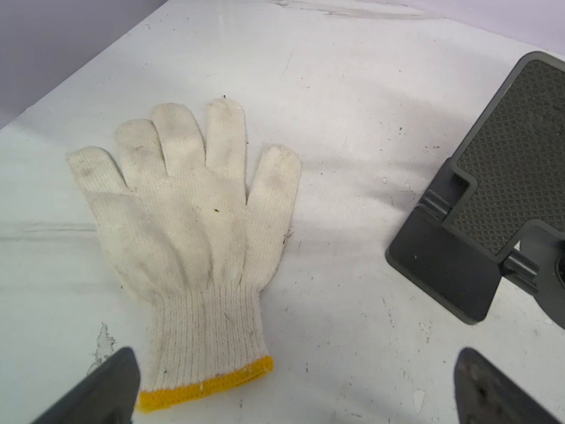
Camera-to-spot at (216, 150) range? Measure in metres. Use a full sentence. In this image, the depth of the spot at (216, 150) is roughly 0.249 m.
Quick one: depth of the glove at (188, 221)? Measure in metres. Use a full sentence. The camera sees the glove at (188, 221) at a depth of 0.216 m.
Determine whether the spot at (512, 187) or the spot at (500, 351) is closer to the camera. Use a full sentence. Of the spot at (512, 187) and the spot at (500, 351), the shallower in depth is the spot at (512, 187).
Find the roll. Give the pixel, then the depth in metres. I can't spot any roll.
